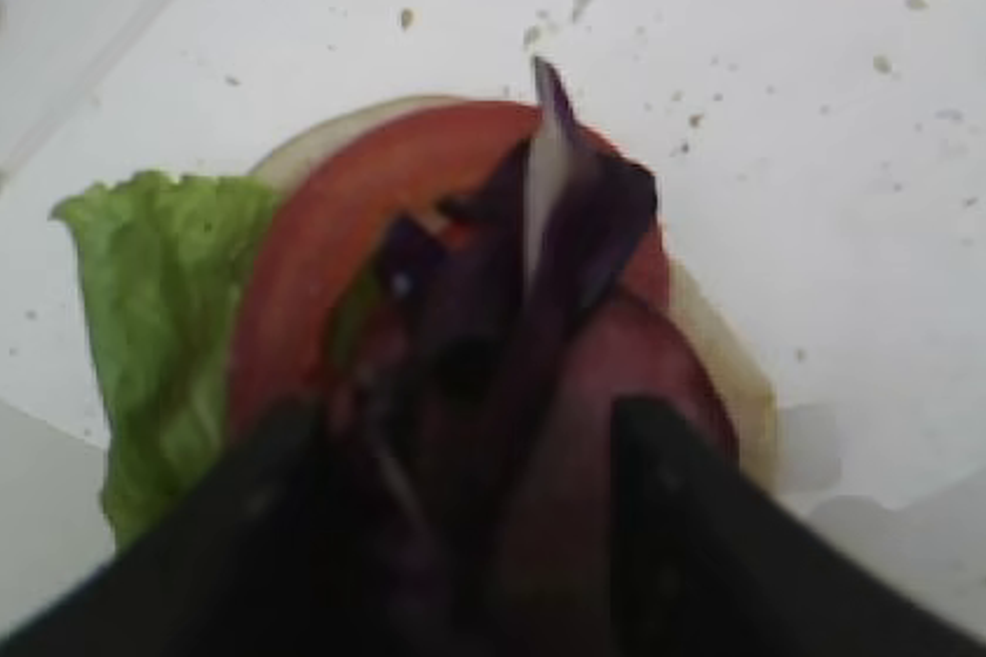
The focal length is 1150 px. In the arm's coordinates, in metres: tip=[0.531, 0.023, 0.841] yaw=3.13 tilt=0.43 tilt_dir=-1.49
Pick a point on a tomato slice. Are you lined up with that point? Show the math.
Tomato slice: at (421, 158)
Going straight down, the gripper lands at: (472, 481)
Error right in the image ≈ -0.006 m
Error up in the image ≈ 0.037 m
Image right, in the arm's axes = (cos(yaw), sin(yaw)) = (cos(3.13), sin(3.13)) = (-1.000, 0.012)
Image up, in the arm's axes = (-sin(yaw), cos(yaw)) = (-0.012, -1.000)
Move = error right × image right + error up × image up = -0.006 × (-1.000, 0.012) + 0.037 × (-0.012, -1.000) = (0.006, -0.037) m
New position = tip + move = (0.531, 0.023) + (0.006, -0.037) = (0.537, -0.014) m
Length of the move = √(0.006² + (-0.037)²) = 0.037 m
Lined up (within 0.02 m)? 0.037 ≥ 0.02, so no
